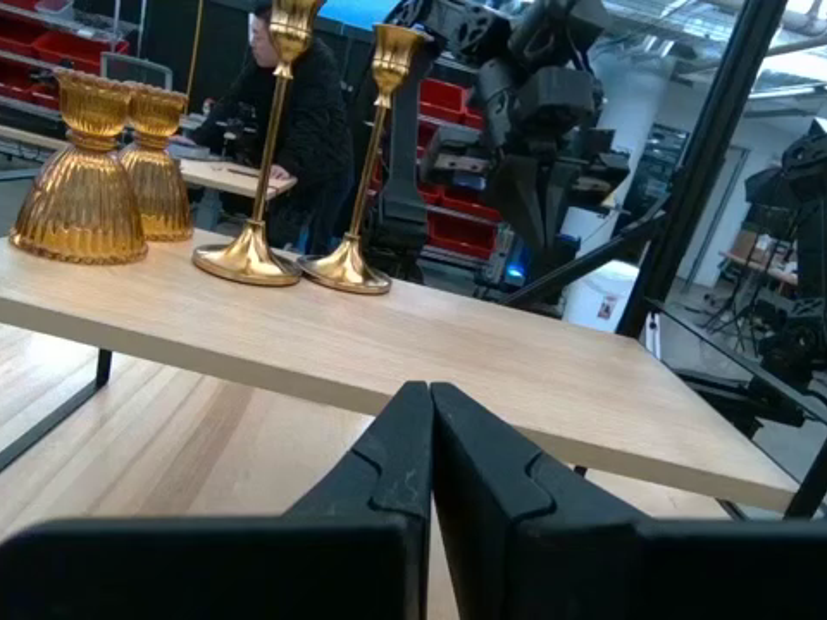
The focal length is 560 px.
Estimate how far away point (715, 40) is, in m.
3.703
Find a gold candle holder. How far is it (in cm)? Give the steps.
Position in the image: (78, 221)
Edges: (72, 261), (123, 85)
Apparent size = √((123 - 72)² + (261 - 85)²) = 183 px
Real size ≈ 9.6 cm
Distance = focal length × real size / apparent size = 560 × 9.6 / 183 = 29.4 cm
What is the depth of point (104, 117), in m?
0.290
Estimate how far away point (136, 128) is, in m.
0.350
